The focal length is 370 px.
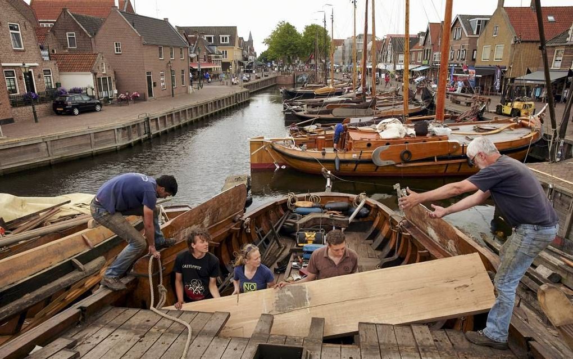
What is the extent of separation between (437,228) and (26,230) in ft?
21.9

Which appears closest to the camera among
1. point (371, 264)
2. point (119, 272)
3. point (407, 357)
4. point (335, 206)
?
point (407, 357)

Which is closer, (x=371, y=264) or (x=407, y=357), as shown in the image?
(x=407, y=357)

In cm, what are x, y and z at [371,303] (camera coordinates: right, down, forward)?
(83, 121, 363)

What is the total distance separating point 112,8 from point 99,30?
2216 millimetres

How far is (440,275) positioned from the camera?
378 centimetres

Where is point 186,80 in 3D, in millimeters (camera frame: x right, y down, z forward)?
(-11170, -10983, 41281)

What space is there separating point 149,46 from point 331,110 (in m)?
18.7

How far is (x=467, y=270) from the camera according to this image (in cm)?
375

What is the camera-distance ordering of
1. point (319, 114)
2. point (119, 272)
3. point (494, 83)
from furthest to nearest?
point (494, 83) > point (319, 114) > point (119, 272)

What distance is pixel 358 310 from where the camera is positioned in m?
3.57

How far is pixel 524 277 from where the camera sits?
6.40 m

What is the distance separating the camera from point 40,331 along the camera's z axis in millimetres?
3162

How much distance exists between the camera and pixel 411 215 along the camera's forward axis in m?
6.36

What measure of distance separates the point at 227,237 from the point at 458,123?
596 inches

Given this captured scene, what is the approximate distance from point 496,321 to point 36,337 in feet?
12.6

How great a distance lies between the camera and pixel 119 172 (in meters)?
17.7

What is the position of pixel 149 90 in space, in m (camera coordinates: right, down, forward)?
(-12.71, -8.18, 34.28)

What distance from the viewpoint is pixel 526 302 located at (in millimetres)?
5855

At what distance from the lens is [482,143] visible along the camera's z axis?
3.23 meters

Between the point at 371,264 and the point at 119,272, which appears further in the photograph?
the point at 371,264

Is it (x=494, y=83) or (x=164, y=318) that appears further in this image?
(x=494, y=83)

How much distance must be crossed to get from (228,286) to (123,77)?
1291 inches
